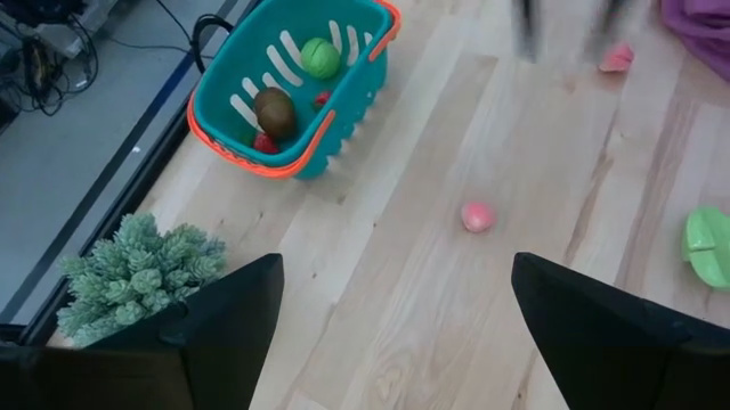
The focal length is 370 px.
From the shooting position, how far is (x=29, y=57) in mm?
1777

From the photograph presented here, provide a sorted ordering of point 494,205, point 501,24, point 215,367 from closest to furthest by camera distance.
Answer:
point 215,367
point 494,205
point 501,24

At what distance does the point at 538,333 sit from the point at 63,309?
353 mm

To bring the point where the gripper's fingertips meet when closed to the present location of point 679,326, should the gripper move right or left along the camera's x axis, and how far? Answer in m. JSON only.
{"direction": "right", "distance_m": 0.044}

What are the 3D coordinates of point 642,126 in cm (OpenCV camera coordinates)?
(29.3, -8.7, 38.9)

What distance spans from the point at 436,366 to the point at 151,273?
0.262 meters

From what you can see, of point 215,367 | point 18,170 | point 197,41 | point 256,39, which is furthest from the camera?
point 18,170

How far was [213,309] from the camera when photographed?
7.1 centimetres

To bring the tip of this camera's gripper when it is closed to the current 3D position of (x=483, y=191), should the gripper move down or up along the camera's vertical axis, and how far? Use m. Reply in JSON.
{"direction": "up", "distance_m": 0.037}

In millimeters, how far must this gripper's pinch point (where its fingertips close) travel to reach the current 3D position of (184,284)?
267

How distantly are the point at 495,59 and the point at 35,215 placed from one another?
6.548ft

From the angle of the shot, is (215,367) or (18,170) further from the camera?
(18,170)

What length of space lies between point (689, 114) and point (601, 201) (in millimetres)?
137

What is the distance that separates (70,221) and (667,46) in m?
1.994

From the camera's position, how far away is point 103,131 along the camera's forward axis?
1.704m

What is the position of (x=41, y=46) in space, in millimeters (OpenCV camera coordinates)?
(-1580, -788, 1774)

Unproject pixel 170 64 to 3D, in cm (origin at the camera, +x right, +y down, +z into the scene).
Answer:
(-95.5, -69.9, 177.5)

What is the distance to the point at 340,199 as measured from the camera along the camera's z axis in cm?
42.7

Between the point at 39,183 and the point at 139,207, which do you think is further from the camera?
the point at 39,183

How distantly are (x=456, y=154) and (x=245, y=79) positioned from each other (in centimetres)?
26.4

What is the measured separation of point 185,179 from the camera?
477 millimetres

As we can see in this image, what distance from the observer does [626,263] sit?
1.142ft

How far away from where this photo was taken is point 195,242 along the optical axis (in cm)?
35.8

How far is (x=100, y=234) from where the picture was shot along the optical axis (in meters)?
0.446

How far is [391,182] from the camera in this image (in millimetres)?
422

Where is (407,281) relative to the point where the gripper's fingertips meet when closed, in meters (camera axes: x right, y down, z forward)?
(0.031, 0.057, 0.271)

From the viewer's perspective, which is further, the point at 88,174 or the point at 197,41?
the point at 88,174
